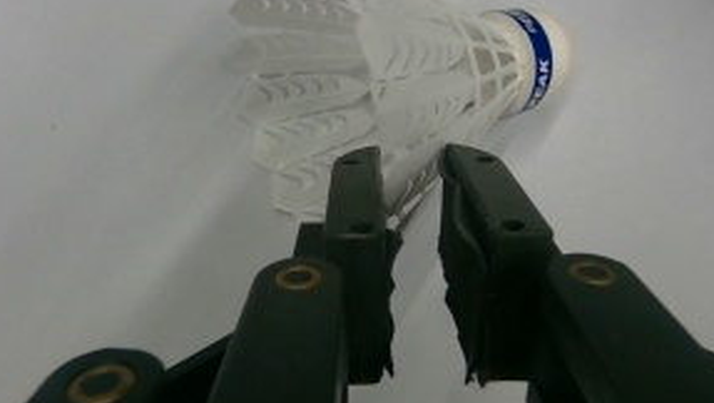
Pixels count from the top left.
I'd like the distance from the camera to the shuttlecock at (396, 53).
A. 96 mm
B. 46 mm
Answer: A
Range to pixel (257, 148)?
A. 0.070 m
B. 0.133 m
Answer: B
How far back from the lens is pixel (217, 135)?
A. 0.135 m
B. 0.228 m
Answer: A
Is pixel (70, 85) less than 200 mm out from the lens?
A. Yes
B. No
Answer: A
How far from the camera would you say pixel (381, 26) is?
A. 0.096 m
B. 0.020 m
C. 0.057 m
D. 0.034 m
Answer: A
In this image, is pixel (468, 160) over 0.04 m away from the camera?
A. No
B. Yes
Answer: B
